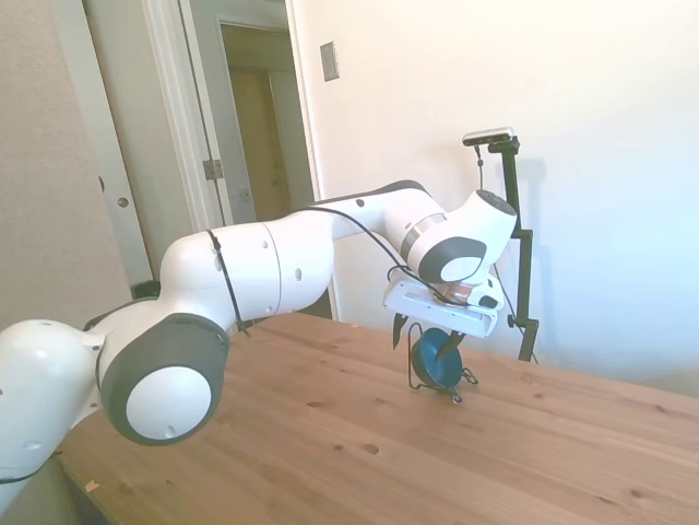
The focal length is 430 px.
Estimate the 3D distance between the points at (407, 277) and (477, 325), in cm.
15.2
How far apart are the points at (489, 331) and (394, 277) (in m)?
0.191
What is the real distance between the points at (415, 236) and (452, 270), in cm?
6.9
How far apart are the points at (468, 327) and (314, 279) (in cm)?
38.5
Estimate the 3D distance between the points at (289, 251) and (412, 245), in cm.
20.5
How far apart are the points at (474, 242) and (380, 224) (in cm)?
14.0
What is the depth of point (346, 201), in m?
0.603
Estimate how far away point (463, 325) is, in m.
0.753
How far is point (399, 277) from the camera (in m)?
0.726
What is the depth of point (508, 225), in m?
0.615
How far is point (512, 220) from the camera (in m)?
0.620
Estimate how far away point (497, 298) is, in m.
0.700
